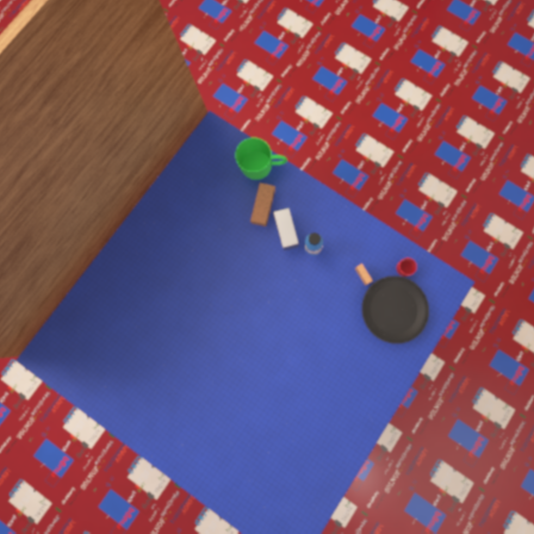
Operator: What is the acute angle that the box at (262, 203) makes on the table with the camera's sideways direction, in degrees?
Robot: 77 deg
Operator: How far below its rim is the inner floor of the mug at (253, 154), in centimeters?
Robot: 7.6cm
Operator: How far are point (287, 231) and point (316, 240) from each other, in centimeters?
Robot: 10.7cm
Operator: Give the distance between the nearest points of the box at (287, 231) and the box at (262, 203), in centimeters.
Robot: 1.6cm
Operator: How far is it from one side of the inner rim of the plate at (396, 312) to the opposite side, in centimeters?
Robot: 17.2cm
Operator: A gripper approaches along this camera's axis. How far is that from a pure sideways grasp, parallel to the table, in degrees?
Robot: 81 deg
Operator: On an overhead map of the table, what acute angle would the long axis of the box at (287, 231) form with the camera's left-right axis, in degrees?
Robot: 76 deg
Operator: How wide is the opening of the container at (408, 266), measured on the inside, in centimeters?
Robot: 4.3cm
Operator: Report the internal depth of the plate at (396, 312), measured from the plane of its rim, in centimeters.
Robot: 2.0cm
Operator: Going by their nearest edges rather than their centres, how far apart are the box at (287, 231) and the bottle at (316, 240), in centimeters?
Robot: 1.8cm
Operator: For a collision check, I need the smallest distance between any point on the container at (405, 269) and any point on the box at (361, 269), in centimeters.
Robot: 7.9cm
